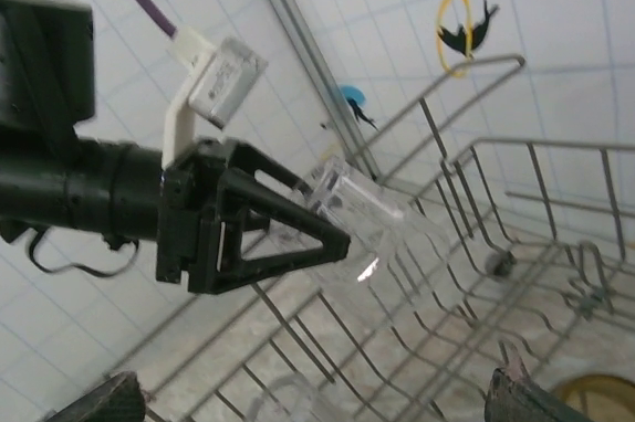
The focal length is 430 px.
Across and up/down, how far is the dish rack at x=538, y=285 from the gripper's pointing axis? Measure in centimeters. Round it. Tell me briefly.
It's 24cm right and 18cm down.
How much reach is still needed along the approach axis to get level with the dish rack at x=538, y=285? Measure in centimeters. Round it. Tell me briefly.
Around 32cm forward.
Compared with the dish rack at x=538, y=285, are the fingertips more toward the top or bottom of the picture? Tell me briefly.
The fingertips are nearer the bottom of the picture than the dish rack at x=538, y=285.
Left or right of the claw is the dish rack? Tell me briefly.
I'm going with right.
